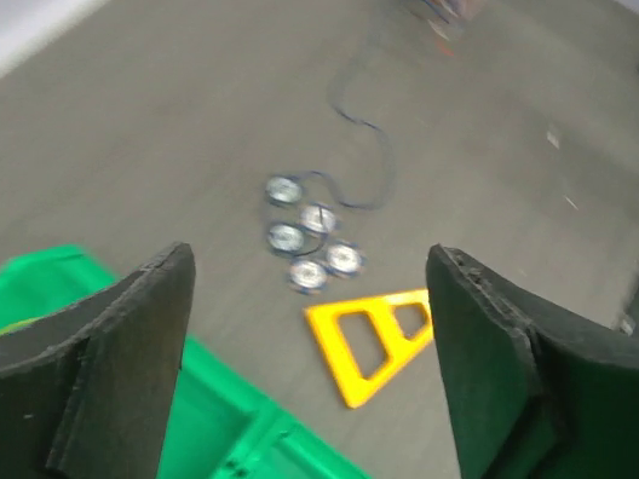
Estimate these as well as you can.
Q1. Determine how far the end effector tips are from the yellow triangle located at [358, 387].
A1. approx. 358 mm

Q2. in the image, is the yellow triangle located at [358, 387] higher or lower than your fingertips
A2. lower

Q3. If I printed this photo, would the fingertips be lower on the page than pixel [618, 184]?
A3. yes

